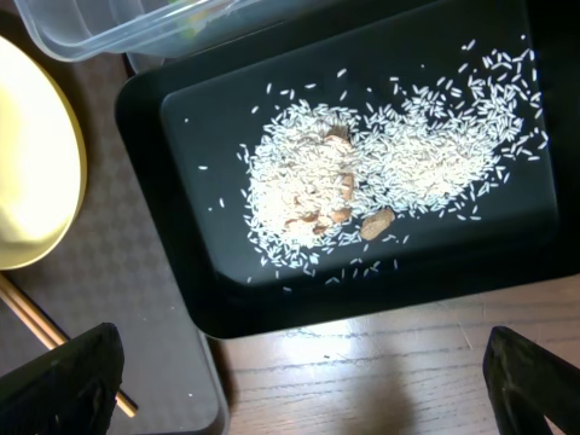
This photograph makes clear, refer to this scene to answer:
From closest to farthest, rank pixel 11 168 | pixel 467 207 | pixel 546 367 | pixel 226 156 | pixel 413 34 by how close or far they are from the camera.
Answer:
pixel 546 367 < pixel 413 34 < pixel 467 207 < pixel 226 156 < pixel 11 168

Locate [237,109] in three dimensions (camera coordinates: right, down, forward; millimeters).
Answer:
(-36, -75, 273)

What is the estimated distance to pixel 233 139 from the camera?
0.917 feet

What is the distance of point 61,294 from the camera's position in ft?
1.12

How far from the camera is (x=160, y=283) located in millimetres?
322

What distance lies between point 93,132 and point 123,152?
2.8cm

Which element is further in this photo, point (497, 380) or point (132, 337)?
point (132, 337)

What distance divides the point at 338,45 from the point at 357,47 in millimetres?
12

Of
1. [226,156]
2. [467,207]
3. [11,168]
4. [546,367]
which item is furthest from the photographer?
[11,168]

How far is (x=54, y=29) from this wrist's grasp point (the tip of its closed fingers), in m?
0.19

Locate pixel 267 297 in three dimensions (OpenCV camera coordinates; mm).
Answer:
(-17, 63, 306)

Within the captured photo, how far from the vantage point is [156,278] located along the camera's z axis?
321 mm

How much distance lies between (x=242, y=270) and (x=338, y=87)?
0.500 ft

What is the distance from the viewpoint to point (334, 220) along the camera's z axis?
27.8cm

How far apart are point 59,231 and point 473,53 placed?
0.33 metres

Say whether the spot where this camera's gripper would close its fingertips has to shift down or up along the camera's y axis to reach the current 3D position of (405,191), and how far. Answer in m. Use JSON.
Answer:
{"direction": "up", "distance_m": 0.052}

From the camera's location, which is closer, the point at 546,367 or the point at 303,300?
the point at 546,367

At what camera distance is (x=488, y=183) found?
256 millimetres

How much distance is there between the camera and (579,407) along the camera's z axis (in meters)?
0.06

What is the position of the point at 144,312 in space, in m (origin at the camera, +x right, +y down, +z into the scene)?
(-0.122, 0.080, 0.332)

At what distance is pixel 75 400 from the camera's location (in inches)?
2.99

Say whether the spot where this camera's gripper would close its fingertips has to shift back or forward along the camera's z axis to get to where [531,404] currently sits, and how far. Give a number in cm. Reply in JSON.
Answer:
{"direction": "back", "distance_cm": 2.1}

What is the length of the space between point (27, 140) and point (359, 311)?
0.927ft

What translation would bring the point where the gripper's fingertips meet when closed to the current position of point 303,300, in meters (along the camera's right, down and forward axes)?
(0.009, 0.028, 0.201)

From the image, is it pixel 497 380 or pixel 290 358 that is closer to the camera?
pixel 497 380

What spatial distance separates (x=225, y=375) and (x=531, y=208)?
0.27 meters

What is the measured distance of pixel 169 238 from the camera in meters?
0.28
